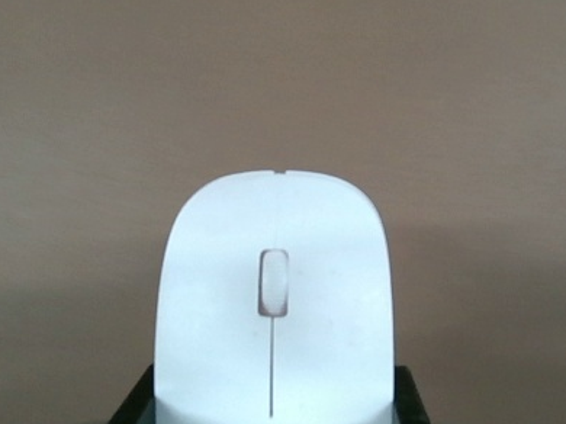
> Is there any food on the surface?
No, there isn't any.
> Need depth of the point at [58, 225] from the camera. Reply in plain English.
Relative to the camera, the point at [58, 225] sits at a depth of 0.281 m.
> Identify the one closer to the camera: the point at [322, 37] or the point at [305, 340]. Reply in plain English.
When the point at [322, 37] and the point at [305, 340] are compared by distance to the camera, the closer is the point at [305, 340].
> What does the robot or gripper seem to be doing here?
It seems to be grasping or handling a white computer mouse over a plain brown surface.
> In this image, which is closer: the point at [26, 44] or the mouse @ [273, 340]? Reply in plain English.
Between the point at [26, 44] and the mouse @ [273, 340], the one closer to the camera is the mouse @ [273, 340].
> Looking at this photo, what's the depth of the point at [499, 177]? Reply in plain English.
The point at [499, 177] is at a depth of 0.260 m.
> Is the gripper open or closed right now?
Its dark fingertips are spread apart, one on each side of the white object.
